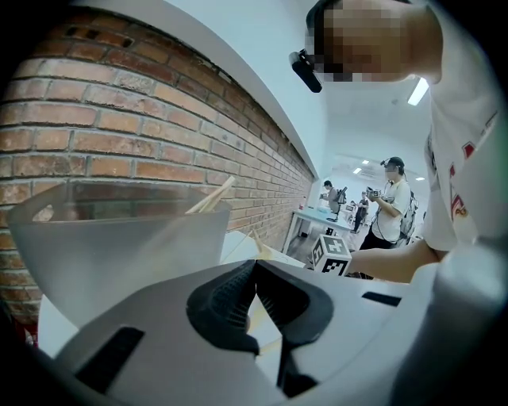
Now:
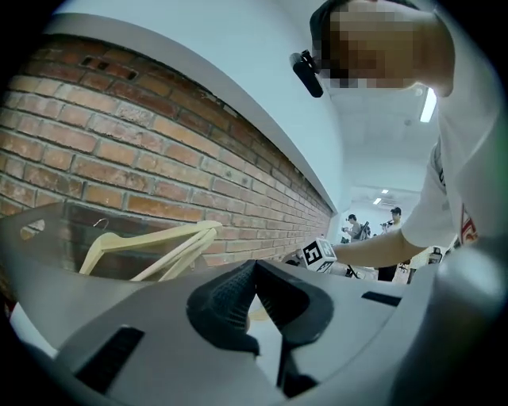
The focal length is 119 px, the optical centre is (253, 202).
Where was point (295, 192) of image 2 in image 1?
[281, 156]
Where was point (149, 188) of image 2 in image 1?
[156, 153]
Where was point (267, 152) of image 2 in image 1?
[257, 117]
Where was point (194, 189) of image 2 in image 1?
[196, 151]
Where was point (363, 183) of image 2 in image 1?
[344, 152]
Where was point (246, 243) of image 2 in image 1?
[241, 202]
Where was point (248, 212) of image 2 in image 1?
[242, 173]
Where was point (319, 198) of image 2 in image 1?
[302, 163]
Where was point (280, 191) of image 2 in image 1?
[268, 154]
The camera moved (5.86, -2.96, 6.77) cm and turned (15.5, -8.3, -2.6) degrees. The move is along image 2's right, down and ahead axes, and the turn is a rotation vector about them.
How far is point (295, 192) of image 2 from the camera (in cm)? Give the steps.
Same point in image 1: (281, 156)
Lens distortion: small
With the camera's turn undone = (281, 156) rotated by (-15.5, 8.3, 2.6) degrees = (299, 191)
Shift in x = 299 - 295 = 4 px, too small to triangulate
Depth by eye: about 87.8 cm
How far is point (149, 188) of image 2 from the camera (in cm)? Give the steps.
Same point in image 1: (156, 153)
Lens distortion: too large to triangulate
Depth by eye: about 26.9 cm
